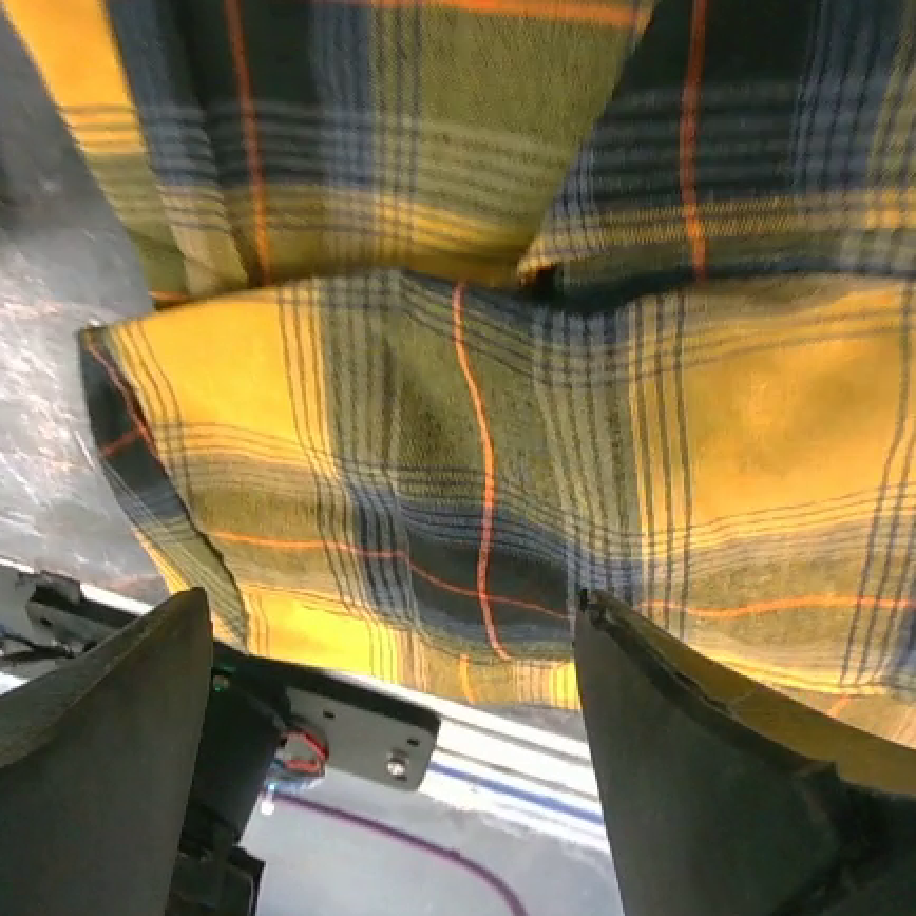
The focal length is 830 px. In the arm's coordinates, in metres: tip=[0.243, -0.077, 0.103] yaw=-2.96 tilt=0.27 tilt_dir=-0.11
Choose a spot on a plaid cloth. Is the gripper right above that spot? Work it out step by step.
Plaid cloth: at (670, 304)
Going straight down, the gripper lands at: (449, 428)
Gap right in the image ≈ 0.038 m
Gap up in the image ≈ 0.046 m
Image right, in the arm's axes = (cos(yaw), sin(yaw)) = (cos(-2.96), sin(-2.96)) = (-0.984, -0.181)
Image up, in the arm's axes = (-sin(yaw), cos(yaw)) = (0.181, -0.984)
Move = gap right × image right + gap up × image up = 0.038 × (-0.984, -0.181) + 0.046 × (0.181, -0.984) = (-0.029, -0.052) m
New position = tip + move = (0.243, -0.077) + (-0.029, -0.052) = (0.214, -0.129) m
Distance to move = √((-0.029)² + (-0.052)²) = 0.060 m
Lined up (within 0.02 m)? 0.060 ≥ 0.02, so no
